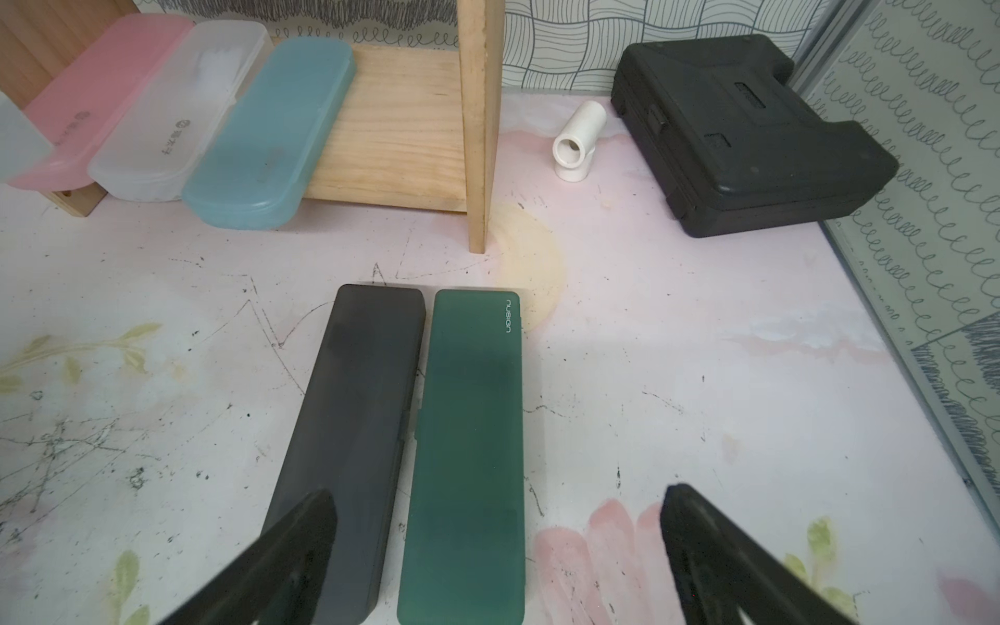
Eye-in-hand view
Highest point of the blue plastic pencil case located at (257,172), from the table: 8.6 cm
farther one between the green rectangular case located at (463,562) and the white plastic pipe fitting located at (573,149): the white plastic pipe fitting
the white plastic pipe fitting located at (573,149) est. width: 3.7 cm
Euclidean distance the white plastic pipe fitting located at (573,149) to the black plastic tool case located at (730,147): 14.1 cm
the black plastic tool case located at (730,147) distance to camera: 31.8 cm
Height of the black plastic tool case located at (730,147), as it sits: 6.7 cm
